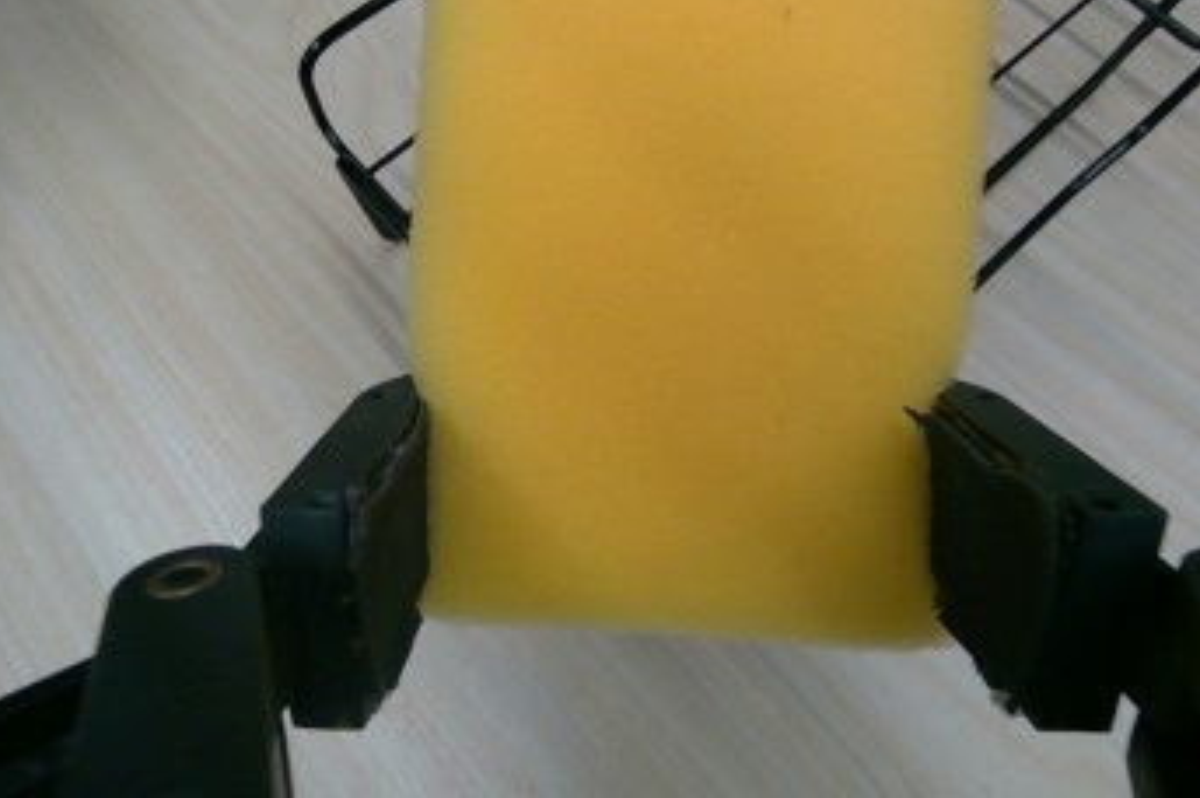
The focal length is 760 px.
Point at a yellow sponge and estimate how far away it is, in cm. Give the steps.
Location: (704, 124)
Opposite edges: (415, 273), (967, 303)
Size in the image = sqrt((967 - 415)**2 + (303 - 273)**2) = 553 px
True size ~ 6.8 cm
Distance from the camera = focal length * true size / size in the image = 760 * 6.8 / 553 = 9.3 cm
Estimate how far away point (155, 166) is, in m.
0.24
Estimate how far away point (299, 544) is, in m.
0.07
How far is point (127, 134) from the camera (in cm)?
24.2
